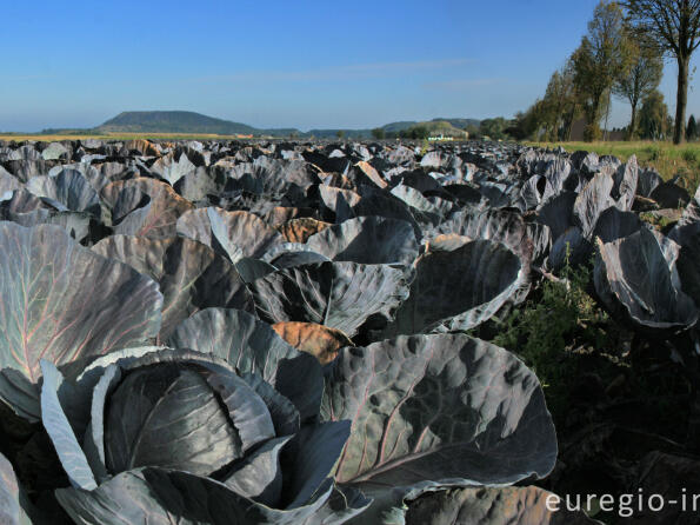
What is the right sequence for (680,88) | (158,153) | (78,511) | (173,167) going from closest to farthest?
1. (78,511)
2. (173,167)
3. (158,153)
4. (680,88)

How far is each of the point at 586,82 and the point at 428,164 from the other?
174ft

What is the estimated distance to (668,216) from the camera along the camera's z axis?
4508 mm

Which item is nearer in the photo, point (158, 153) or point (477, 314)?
point (477, 314)

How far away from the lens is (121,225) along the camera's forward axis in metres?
1.74

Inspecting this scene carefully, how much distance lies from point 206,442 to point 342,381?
0.30 meters

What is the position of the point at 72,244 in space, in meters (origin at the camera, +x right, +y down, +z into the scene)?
(-0.48, -0.03, 1.00)

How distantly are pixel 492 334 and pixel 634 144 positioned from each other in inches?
991

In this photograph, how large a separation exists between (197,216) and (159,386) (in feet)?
3.17

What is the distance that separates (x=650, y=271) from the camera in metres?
2.08

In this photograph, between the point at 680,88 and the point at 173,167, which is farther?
the point at 680,88

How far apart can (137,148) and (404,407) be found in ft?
25.5

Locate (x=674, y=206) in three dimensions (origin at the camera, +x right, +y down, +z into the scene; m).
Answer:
(2.66, -0.46, 5.62)

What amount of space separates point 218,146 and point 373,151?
133 inches

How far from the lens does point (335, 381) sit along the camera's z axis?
1.08 metres

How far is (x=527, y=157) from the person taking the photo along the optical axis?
980 cm

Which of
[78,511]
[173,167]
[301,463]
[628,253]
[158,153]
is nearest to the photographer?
[78,511]

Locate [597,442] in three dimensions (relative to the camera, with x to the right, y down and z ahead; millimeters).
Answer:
(913, 676, 2498)

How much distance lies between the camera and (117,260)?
1.03 m

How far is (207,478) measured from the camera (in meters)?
0.69

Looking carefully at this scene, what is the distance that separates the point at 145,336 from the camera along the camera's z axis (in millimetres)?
1010

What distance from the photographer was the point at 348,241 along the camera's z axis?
73.2 inches

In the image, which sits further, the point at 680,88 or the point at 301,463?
the point at 680,88
